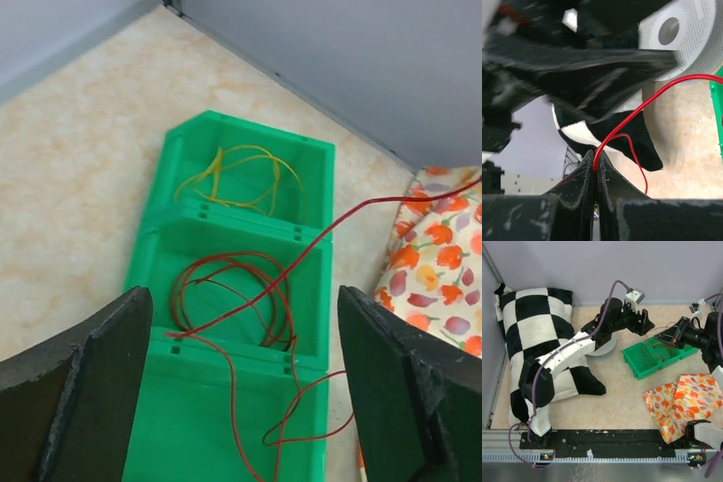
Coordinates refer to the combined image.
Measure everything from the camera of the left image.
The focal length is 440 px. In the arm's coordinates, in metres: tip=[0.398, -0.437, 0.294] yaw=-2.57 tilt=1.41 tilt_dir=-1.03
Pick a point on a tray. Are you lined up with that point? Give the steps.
Tray: at (213, 422)
Where the gripper would land if lowered vertically: (178, 418)
Offset right in the picture: about 0.031 m
Offset up in the picture: about -0.002 m
Picture right, in the arm's axes = (cos(yaw), sin(yaw)) = (cos(-2.57), sin(-2.57)) = (-0.841, -0.541)
Picture up, in the arm's axes = (-sin(yaw), cos(yaw)) = (0.541, -0.841)
Move = offset right * picture right + offset up * picture up = 0.031 * (-0.841, -0.541) + (-0.002) * (0.541, -0.841) = (-0.027, -0.015) m
New position = tip + move = (0.398, -0.437) + (-0.027, -0.015) = (0.371, -0.452) m
Length of the move = sqrt((-0.027)^2 + (-0.015)^2) = 0.031 m
Lined up (within 0.02 m)? 0.031 >= 0.02, so no
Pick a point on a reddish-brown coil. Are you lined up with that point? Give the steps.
Reddish-brown coil: at (283, 301)
Where the gripper would land if lowered vertically: (178, 418)
Offset right in the picture: about 0.091 m
Offset up in the picture: about 0.107 m
Picture right, in the arm's axes = (cos(yaw), sin(yaw)) = (cos(-2.57), sin(-2.57)) = (-0.841, -0.541)
Picture up, in the arm's axes = (-sin(yaw), cos(yaw)) = (0.541, -0.841)
Move = offset right * picture right + offset up * picture up = 0.091 * (-0.841, -0.541) + 0.107 * (0.541, -0.841) = (-0.019, -0.139) m
New position = tip + move = (0.398, -0.437) + (-0.019, -0.139) = (0.379, -0.576) m
Length of the move = sqrt((-0.019)^2 + (-0.139)^2) = 0.140 m
Lined up (within 0.02 m)? 0.140 >= 0.02, so no
